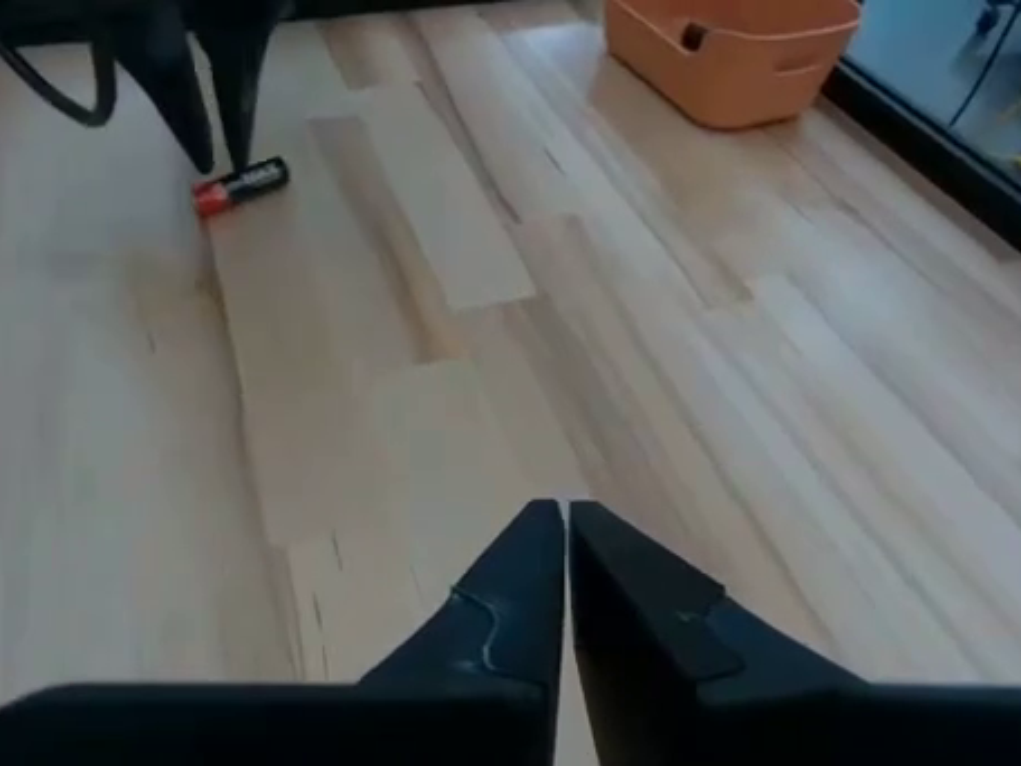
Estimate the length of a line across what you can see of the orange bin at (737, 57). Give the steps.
Real size ≈ 12.2 cm
Edges: (625, 64), (834, 64)
Size in the image = 834 - 625 = 209 px
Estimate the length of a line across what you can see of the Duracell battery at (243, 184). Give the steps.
Real size ≈ 5.0 cm
Edges: (195, 206), (287, 166)
Size in the image = √((287 - 195)² + (206 - 166)²) = 100 px
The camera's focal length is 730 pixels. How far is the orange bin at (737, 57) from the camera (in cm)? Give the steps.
Distance = focal length × real size / size in the image = 730 × 12.2 / 209 = 42.6 cm
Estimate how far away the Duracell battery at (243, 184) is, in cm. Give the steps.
Distance = focal length × real size / size in the image = 730 × 5.0 / 100 = 36.5 cm
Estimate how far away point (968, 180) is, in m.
0.39
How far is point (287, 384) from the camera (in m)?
0.29
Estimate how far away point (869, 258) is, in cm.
35.9
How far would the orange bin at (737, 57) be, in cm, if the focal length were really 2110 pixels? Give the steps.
Distance = focal length × real size / size in the image = 2110 × 12.2 / 209 = 123.2 cm
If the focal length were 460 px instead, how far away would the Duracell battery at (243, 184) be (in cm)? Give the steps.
Distance = focal length × real size / size in the image = 460 × 5.0 / 100 = 23.0 cm
